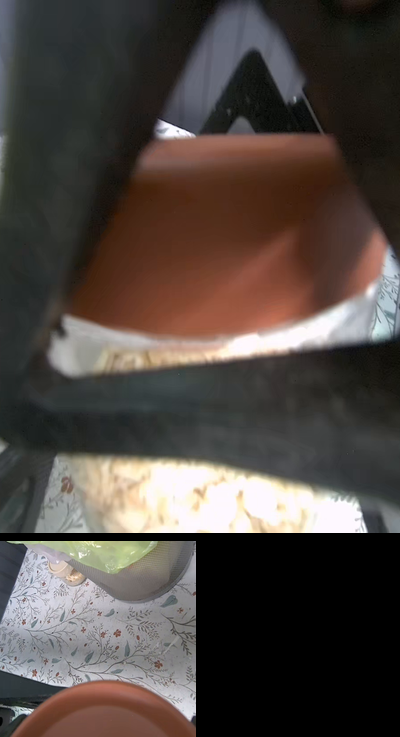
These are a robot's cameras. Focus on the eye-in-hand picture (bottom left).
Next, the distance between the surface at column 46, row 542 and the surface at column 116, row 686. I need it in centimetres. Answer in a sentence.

Between the surface at column 46, row 542 and the surface at column 116, row 686, the distance is 16.0 cm.

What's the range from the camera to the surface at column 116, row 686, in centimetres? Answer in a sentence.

Along the camera's viewing axis, the surface at column 116, row 686 is 6.9 cm out.

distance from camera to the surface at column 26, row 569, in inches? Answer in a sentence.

The camera sees the surface at column 26, row 569 at a depth of 24.7 in.

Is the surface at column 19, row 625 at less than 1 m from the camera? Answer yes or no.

yes

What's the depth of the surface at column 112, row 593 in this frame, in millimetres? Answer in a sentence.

In this image, the depth of the surface at column 112, row 593 is roughly 358 mm.

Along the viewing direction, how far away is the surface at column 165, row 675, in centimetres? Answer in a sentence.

The surface at column 165, row 675 appears at a camera distance of 30.8 cm.

